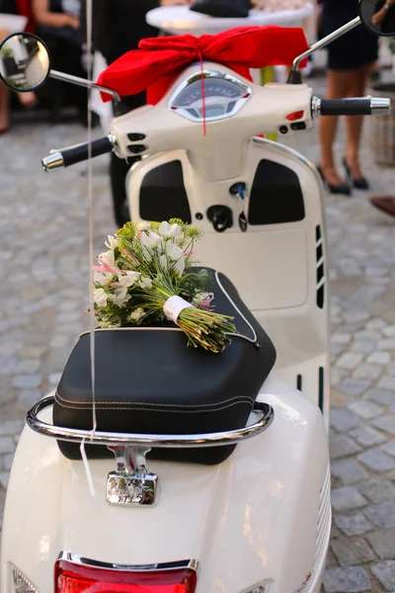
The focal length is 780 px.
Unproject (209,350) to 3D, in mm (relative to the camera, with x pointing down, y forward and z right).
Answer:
(106, 1532, 24)

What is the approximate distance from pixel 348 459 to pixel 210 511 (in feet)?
4.91

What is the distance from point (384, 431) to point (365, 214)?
2421 mm

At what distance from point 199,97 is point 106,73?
0.89 feet

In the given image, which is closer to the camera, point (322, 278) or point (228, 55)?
point (228, 55)

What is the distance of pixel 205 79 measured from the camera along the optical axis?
7.00 ft

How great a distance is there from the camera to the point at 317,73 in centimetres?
912

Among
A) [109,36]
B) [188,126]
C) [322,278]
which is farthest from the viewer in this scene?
[109,36]

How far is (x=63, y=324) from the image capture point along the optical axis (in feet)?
13.0

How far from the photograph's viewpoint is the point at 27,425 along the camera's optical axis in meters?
1.66

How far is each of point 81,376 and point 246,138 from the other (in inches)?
37.2

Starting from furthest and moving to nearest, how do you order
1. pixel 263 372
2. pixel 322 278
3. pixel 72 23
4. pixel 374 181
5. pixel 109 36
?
1. pixel 72 23
2. pixel 374 181
3. pixel 109 36
4. pixel 322 278
5. pixel 263 372

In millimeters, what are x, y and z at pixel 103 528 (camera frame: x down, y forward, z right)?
(410, 1380, -167)

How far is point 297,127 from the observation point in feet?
7.00

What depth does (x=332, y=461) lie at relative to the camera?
2771 mm

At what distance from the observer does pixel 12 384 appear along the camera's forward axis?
344 cm

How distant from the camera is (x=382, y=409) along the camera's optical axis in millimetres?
3074

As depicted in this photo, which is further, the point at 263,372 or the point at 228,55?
the point at 228,55

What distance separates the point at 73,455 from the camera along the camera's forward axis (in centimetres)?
149

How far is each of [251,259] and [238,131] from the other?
547 mm

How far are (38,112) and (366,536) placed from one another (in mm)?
7071

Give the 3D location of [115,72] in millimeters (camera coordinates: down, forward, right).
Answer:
(-608, 2121, -224)
